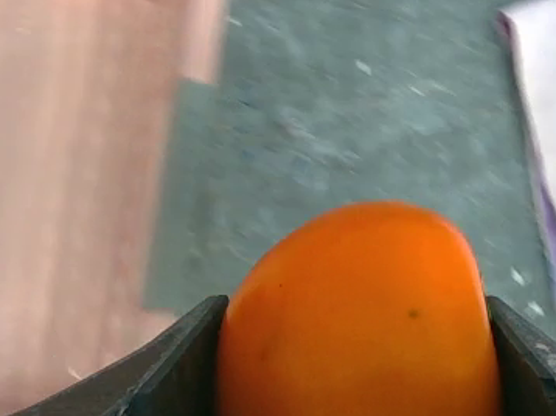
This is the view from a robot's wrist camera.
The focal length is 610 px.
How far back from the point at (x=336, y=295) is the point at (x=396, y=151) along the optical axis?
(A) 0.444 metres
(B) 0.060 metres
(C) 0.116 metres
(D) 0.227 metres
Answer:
D
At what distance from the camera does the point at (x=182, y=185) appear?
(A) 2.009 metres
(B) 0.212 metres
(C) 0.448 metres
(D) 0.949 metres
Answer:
B
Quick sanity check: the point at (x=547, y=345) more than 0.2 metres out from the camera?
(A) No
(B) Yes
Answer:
A
